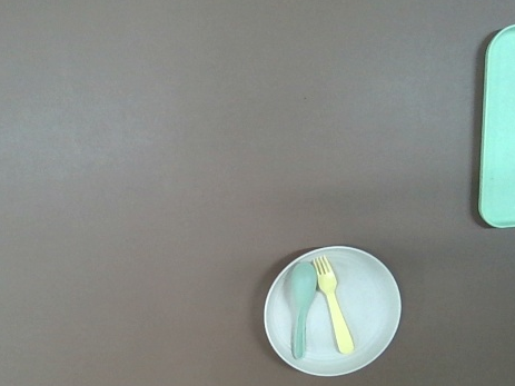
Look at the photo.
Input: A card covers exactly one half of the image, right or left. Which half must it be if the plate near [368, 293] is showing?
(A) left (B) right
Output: A
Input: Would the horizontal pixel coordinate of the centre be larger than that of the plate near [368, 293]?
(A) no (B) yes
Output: A
